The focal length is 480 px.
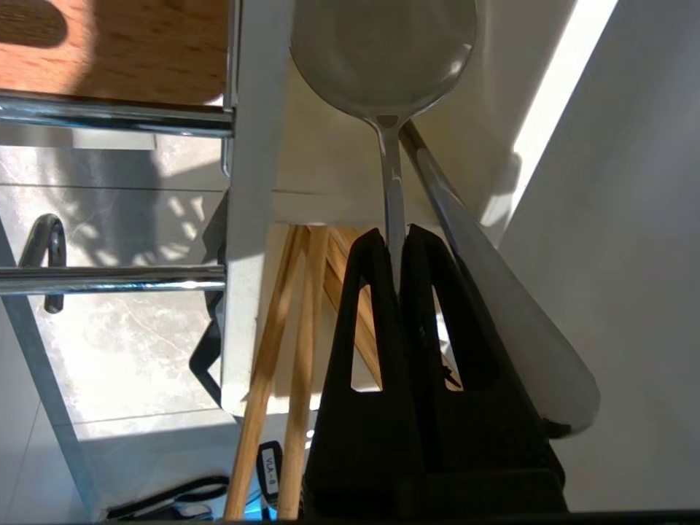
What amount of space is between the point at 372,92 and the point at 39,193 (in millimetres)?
744

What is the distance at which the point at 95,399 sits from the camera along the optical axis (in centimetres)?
103.4

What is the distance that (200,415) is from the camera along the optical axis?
1145 millimetres

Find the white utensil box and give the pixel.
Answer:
[304,175]

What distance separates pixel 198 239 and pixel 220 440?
0.65m

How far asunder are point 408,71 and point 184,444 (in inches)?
50.10

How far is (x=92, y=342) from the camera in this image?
0.93 meters

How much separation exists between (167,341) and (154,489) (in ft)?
2.04

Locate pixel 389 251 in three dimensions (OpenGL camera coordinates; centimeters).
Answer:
(1.0, 0.3, -11.7)

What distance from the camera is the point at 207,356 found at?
694 millimetres

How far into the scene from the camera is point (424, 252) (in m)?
0.12

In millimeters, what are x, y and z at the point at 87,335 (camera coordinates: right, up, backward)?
(-502, -140, -913)

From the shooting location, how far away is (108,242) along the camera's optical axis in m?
0.79

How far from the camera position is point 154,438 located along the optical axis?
3.838ft

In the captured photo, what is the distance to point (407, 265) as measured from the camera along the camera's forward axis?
4.47 inches

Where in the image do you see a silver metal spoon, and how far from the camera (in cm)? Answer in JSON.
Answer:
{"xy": [386, 66], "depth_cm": 13.4}
